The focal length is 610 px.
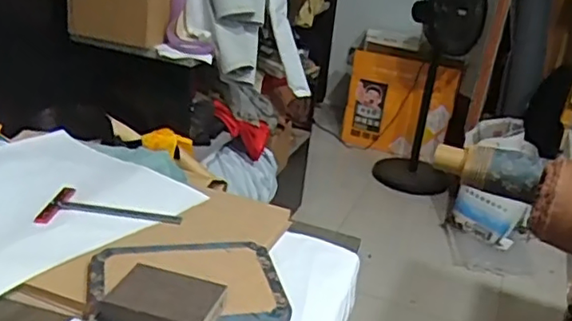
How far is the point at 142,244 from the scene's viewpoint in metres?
0.719

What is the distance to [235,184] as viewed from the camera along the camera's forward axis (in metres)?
1.606

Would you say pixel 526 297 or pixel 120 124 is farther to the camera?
pixel 526 297

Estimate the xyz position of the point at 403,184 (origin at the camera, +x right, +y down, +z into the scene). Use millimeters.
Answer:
(520, 108, 2678)

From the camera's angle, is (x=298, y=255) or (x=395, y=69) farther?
(x=395, y=69)

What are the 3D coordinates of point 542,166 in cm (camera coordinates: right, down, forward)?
(37.9, 0.9, 89.7)

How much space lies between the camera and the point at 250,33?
1.400 m

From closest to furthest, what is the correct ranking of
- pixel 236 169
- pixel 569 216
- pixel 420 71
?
pixel 569 216, pixel 236 169, pixel 420 71

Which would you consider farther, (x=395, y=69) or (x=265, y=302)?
(x=395, y=69)

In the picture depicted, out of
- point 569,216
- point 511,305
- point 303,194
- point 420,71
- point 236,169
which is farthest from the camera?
point 420,71

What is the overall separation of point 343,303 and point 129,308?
24.6 centimetres

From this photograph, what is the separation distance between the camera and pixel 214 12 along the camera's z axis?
135.5 centimetres

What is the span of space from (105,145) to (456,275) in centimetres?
135.8

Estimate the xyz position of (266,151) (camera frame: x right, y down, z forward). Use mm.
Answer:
(-56, -26, 1746)

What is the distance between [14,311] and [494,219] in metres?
1.870

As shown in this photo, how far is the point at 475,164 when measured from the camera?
930 mm

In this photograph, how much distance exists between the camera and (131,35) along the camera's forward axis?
1303mm

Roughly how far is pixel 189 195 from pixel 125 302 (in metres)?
0.308

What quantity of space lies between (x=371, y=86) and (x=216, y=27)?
63.74 inches

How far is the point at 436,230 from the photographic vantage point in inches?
93.43

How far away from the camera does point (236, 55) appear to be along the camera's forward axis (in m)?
1.392

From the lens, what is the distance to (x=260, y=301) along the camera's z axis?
630 mm

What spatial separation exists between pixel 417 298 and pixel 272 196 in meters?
0.601
